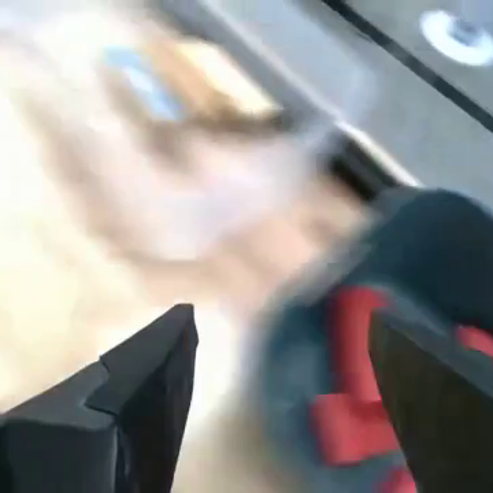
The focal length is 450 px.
(1) Should you shift left or right to be lined up with the red block seen at (359,300)?
Solution: Right.
(2) how far forward must the claw go to be level with the red block seen at (359,300)
Solution: 4.4 in.
